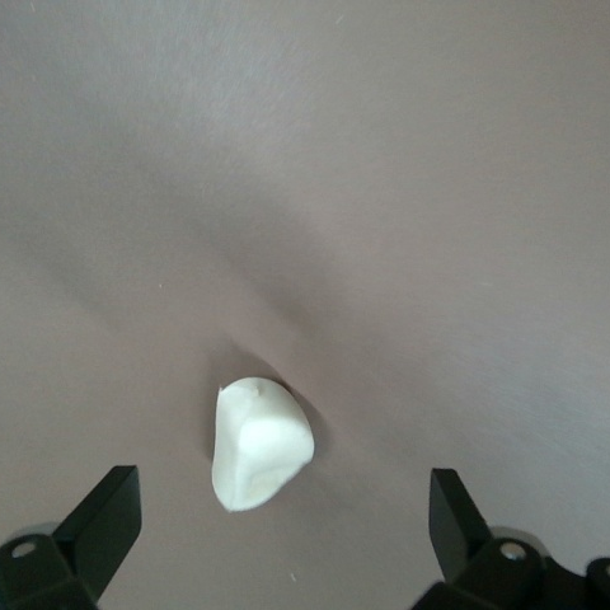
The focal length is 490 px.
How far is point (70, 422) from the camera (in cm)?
25.6
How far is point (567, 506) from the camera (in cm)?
25.6
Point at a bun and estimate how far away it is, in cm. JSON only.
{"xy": [261, 446], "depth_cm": 23.3}
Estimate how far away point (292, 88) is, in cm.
22.1
